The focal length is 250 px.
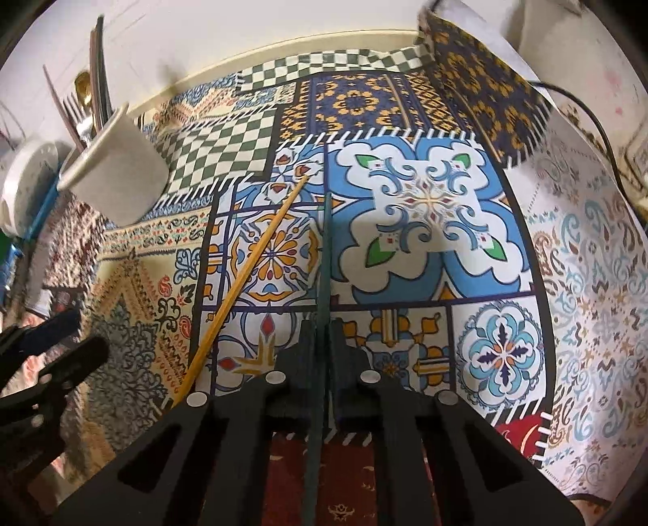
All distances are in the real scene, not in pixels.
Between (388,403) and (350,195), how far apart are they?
12.5 cm

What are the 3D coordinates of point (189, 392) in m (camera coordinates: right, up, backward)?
(-0.079, -0.077, -0.126)

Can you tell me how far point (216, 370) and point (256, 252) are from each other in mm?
76

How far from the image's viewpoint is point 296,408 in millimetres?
70

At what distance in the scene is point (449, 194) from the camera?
144mm

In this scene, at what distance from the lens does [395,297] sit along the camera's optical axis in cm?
12.7

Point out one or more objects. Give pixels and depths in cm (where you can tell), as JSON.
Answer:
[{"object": "thin yellow chopstick", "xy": [251, 267], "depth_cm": 14.8}, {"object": "patchwork-patterned tablecloth", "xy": [587, 283]}, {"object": "off-white ceramic utensil holder", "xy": [118, 178], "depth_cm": 14.9}, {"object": "slim dark green chopstick", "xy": [326, 251], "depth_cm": 14.2}]

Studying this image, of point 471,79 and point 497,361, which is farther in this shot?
point 471,79

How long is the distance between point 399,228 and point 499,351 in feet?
0.307

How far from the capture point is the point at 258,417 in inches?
2.40

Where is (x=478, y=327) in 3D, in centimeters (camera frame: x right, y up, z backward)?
(8.8, -3.3, -11.3)

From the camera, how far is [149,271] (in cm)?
16.8

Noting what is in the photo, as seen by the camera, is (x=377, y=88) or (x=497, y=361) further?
(x=377, y=88)

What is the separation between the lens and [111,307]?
0.545 feet

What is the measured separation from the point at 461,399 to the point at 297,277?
0.339 feet

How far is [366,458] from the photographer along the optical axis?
9.9 cm

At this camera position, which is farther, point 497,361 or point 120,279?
point 120,279

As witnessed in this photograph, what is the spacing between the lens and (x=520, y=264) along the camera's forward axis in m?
0.118
